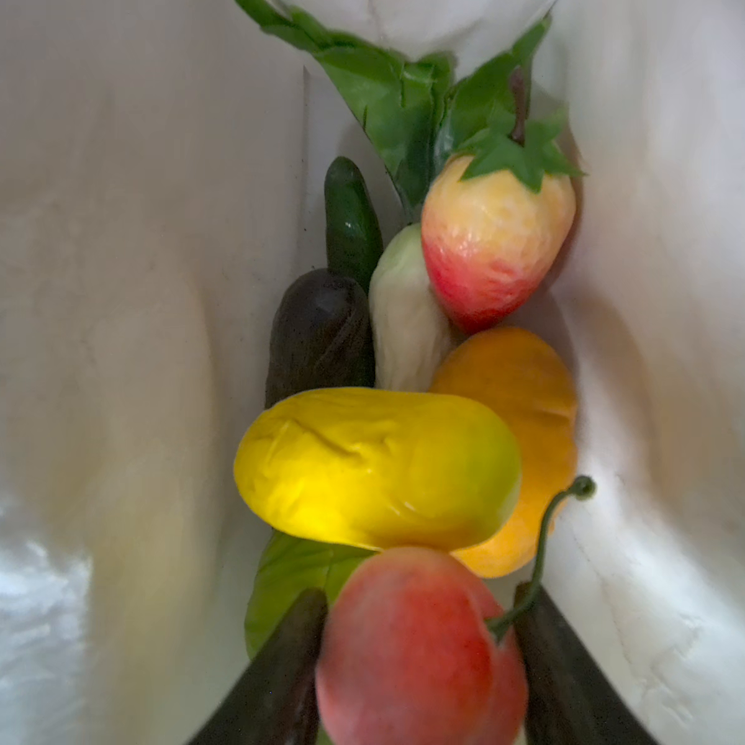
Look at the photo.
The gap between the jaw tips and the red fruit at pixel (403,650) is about 2 cm.
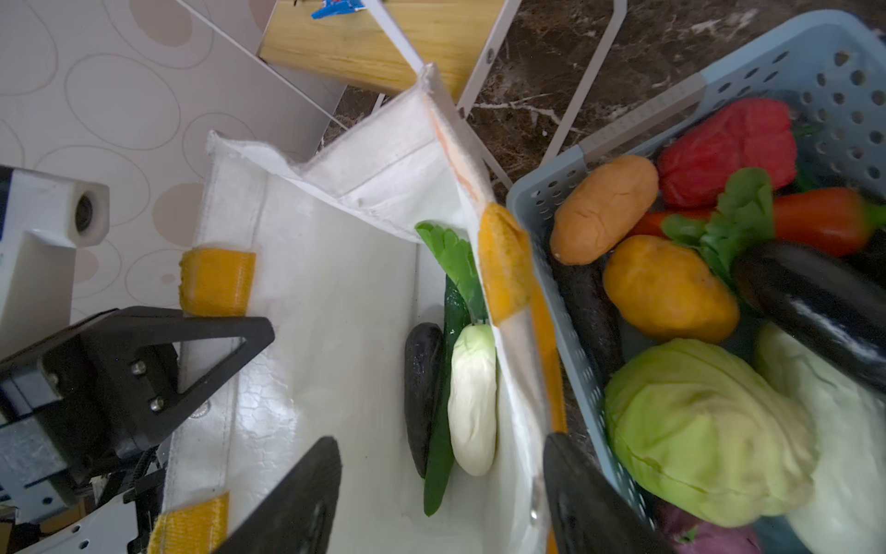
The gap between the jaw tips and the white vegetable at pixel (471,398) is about 18 cm.
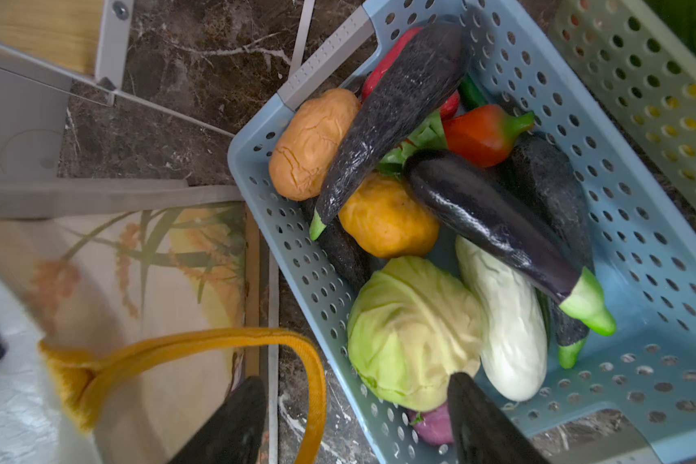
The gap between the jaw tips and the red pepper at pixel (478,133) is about 17 cm.
